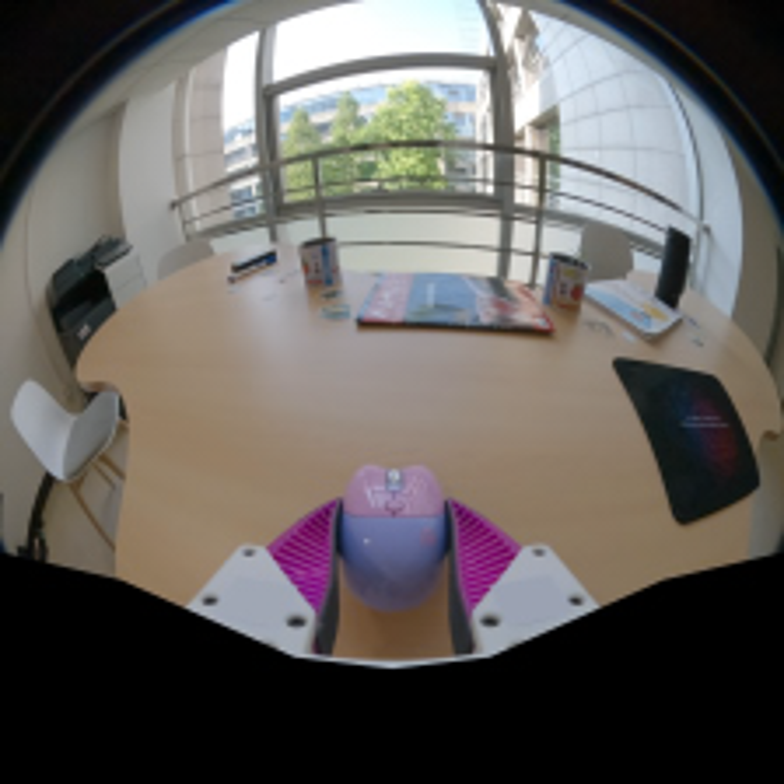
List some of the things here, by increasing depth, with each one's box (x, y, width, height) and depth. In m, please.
- white paper booklet: [584, 280, 98, 60]; 0.470 m
- white chair: [578, 224, 56, 56]; 1.013 m
- white chair: [158, 238, 56, 42]; 1.244 m

